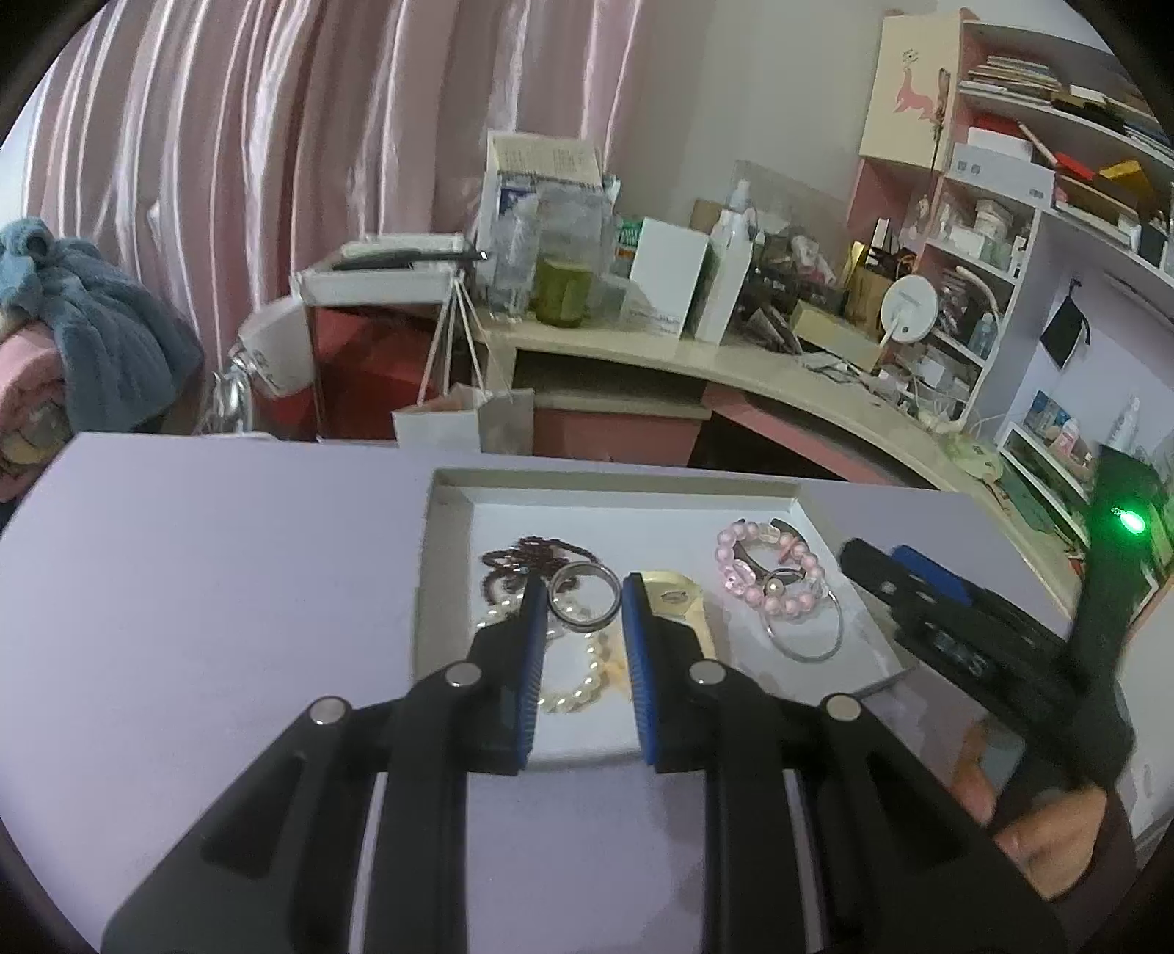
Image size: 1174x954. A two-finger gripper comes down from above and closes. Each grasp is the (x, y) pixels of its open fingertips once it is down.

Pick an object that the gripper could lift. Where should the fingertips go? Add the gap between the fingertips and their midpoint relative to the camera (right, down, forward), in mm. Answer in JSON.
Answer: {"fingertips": [[704, 550], [814, 608]], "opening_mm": 90, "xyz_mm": [121, 70, 288]}

